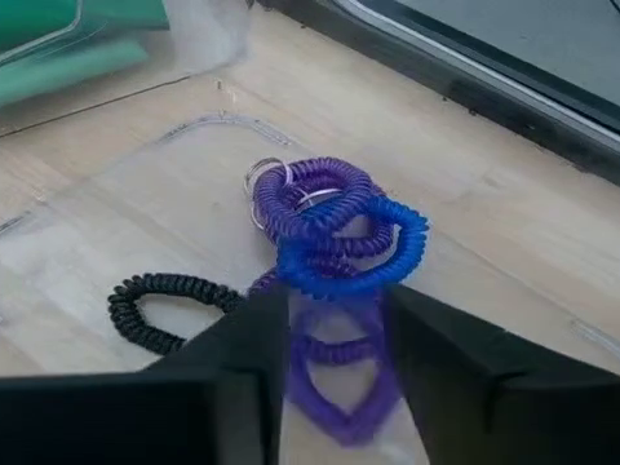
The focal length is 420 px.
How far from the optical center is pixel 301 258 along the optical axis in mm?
178

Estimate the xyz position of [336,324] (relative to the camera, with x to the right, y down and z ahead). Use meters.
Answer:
(0.011, 0.040, 0.192)

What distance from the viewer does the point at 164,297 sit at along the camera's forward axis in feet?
0.631

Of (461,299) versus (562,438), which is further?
(461,299)

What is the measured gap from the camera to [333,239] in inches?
7.17

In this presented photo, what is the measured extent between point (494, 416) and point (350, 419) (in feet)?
0.398

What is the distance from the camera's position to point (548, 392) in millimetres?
54

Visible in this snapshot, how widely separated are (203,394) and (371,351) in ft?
0.528

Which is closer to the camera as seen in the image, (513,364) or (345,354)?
(513,364)

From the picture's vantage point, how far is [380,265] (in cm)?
18.3

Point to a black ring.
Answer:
(168,310)

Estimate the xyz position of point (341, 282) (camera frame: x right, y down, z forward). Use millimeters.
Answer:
(12, 20, 176)

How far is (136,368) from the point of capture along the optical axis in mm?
176

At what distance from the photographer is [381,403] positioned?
0.181 metres

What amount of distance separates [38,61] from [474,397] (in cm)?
26.6

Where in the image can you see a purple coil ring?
[332,375]

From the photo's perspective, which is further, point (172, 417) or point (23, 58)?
point (23, 58)

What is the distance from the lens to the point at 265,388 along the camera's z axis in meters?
0.070

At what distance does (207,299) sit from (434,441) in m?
0.124

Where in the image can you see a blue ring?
(349,246)
